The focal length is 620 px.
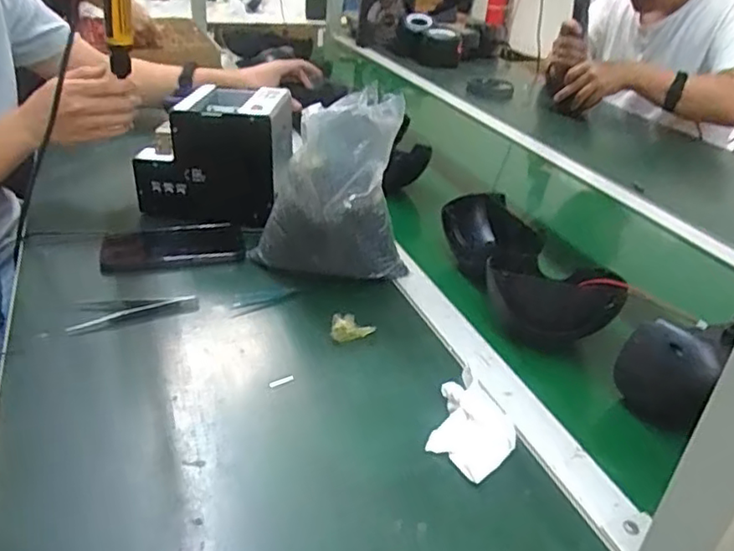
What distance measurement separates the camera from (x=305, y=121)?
0.618 m

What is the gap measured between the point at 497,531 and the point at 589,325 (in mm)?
245

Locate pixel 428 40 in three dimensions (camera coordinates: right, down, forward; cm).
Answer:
(16.6, -63.3, 169.0)

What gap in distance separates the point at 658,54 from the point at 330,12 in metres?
1.054

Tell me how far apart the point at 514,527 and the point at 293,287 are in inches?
13.26

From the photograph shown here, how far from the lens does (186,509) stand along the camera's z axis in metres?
0.421

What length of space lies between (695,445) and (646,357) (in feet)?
0.610

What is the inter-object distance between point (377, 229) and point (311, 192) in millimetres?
82

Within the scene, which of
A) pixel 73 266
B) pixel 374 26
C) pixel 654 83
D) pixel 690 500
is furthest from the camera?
pixel 374 26

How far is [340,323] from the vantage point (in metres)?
0.606

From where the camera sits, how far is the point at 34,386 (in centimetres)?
52.5

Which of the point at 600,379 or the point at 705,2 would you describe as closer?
the point at 600,379

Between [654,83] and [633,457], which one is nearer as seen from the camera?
[633,457]

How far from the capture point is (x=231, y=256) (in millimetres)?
715

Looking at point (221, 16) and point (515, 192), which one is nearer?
point (515, 192)

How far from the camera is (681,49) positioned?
1363mm

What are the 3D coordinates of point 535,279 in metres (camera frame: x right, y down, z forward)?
(0.170, 0.004, 0.640)

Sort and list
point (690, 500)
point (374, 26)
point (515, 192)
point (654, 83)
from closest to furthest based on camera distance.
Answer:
point (690, 500)
point (654, 83)
point (515, 192)
point (374, 26)

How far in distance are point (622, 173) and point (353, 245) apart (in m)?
0.955

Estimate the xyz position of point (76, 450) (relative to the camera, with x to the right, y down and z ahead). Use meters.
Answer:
(-0.218, 0.131, 0.459)

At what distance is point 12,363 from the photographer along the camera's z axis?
54.0 cm

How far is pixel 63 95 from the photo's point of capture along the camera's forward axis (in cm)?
75.6

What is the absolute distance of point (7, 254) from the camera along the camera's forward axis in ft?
3.238
